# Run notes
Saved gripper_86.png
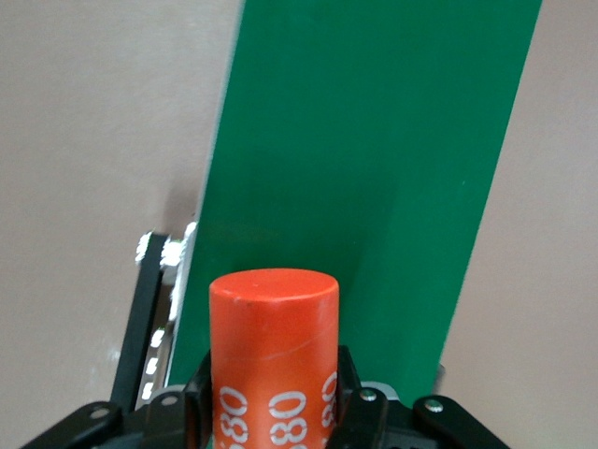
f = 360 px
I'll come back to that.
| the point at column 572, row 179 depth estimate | 0.301 meters |
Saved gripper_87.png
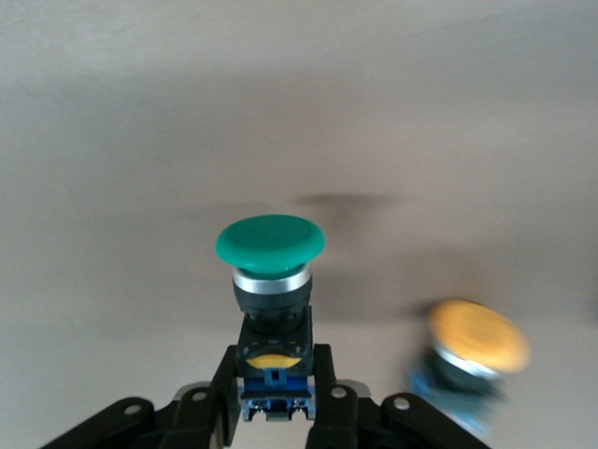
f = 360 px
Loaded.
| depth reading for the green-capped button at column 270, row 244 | 0.124 meters |
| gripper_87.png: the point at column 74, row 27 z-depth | 0.141 meters |
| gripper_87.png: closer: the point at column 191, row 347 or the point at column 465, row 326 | The point at column 465, row 326 |
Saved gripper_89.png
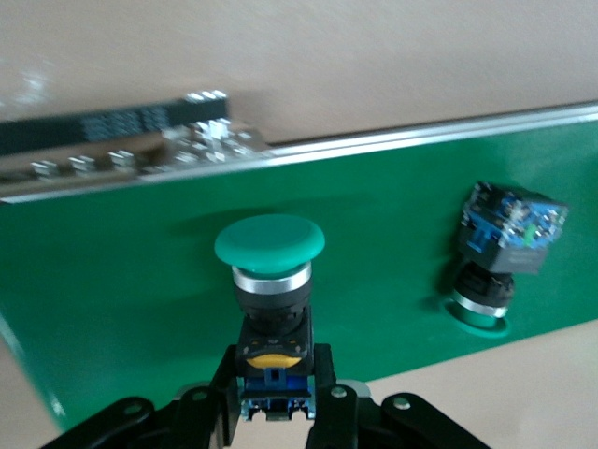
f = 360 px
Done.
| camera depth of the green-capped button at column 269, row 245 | 0.128 meters |
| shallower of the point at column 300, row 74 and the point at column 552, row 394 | The point at column 300, row 74 |
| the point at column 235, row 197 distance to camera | 0.159 meters |
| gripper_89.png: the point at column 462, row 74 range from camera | 0.235 meters |
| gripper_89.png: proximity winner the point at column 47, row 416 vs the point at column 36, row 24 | The point at column 36, row 24 |
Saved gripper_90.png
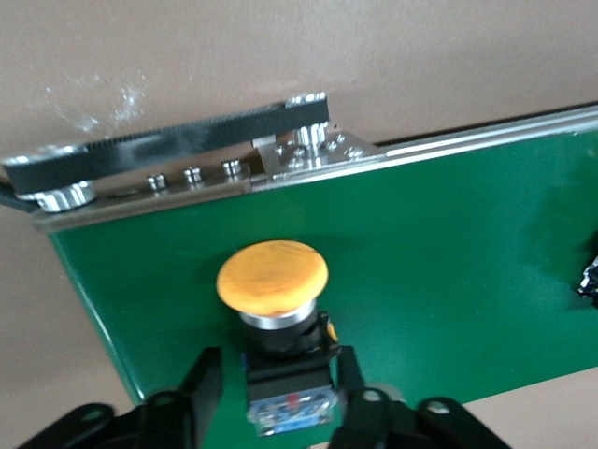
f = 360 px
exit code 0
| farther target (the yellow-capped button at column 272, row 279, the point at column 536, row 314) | The point at column 536, row 314 |
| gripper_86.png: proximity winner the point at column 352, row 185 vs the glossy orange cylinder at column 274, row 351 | The glossy orange cylinder at column 274, row 351 |
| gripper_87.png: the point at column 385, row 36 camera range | 0.134 meters |
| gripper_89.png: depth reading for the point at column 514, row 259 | 0.191 meters |
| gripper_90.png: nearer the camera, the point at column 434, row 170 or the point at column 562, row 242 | The point at column 434, row 170 |
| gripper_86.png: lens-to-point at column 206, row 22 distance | 0.222 meters |
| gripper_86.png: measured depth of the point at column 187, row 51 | 0.222 meters |
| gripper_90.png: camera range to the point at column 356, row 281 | 0.160 meters |
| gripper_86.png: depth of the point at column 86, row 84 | 0.213 meters |
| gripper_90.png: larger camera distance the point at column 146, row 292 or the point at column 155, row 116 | The point at column 155, row 116 |
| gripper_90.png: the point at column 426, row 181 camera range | 0.148 meters |
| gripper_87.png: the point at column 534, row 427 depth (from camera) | 0.233 meters |
